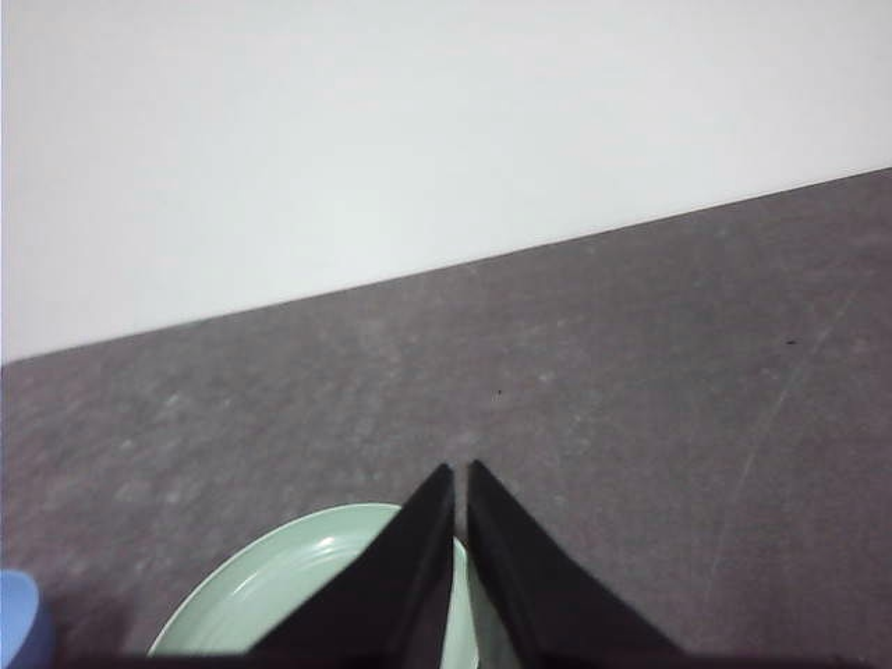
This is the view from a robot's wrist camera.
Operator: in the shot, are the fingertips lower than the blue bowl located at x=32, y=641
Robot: no
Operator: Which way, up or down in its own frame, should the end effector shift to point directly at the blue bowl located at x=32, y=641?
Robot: down
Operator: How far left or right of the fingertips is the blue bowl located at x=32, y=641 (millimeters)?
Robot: 245 mm left
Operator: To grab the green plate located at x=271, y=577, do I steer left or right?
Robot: left
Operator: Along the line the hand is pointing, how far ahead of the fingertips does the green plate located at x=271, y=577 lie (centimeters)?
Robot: 22.4 cm
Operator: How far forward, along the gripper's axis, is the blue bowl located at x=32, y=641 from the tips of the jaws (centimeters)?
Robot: 16.8 cm
